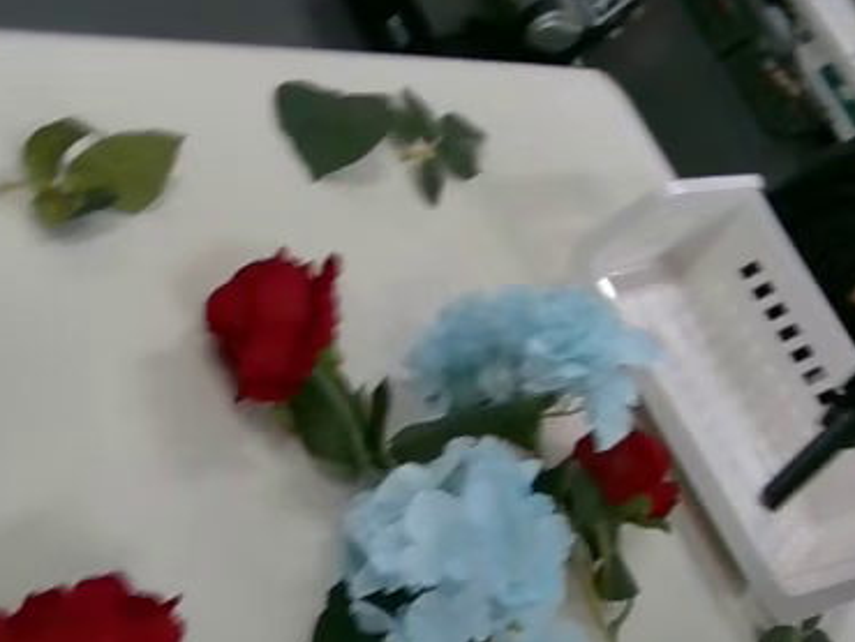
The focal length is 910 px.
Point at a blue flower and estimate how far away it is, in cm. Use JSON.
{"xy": [504, 347], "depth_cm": 54.2}
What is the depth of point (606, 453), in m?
0.624
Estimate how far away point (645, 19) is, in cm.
409.6
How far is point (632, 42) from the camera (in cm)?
382.5
